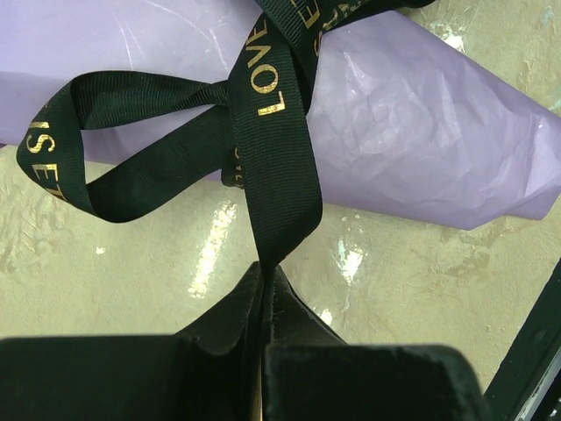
Camera distance of the surface at (296, 310), in centimetres?
Answer:
I'd say 9.3 cm.
The surface at (439, 362) and the surface at (465, 32): which of them is farther from the lens?
Answer:
Looks like the surface at (465, 32).
Does the surface at (472, 113) appear closer to the camera than the surface at (537, 288) in this picture?
Answer:
Yes
Is the surface at (284, 303) less than 5 cm away from where the picture was taken?
Answer:
No
